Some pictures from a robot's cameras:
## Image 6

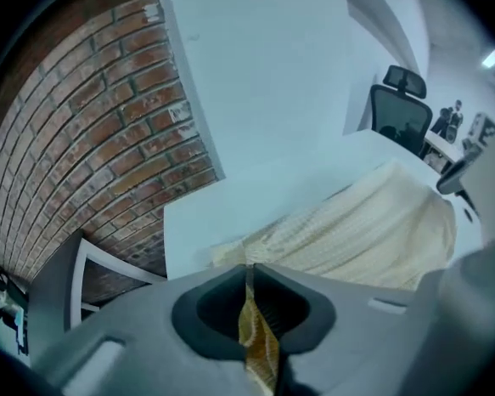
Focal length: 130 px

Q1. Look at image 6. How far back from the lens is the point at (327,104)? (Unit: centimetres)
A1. about 26.3 cm

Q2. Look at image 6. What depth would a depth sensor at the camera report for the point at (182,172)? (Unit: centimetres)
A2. about 41.6 cm

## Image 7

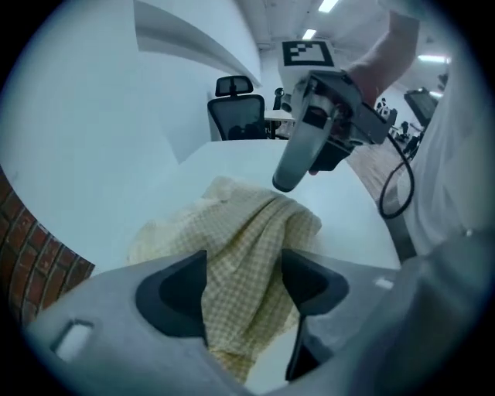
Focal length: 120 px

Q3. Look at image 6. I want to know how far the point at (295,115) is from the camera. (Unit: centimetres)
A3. about 25.6 cm

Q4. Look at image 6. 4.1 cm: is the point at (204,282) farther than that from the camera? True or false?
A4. true

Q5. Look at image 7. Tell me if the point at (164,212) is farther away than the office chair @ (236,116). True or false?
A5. false

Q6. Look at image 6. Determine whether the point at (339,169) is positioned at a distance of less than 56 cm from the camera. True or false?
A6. true

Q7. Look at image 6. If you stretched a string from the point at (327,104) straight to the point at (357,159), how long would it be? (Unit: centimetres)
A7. about 17.0 cm

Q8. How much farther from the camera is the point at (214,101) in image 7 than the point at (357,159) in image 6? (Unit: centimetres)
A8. 50.0 cm

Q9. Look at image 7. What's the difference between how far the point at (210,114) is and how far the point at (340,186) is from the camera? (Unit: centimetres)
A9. about 52.9 cm

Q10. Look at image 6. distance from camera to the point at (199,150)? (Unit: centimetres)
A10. about 39.6 cm

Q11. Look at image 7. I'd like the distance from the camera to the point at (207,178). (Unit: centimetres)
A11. about 33.8 cm

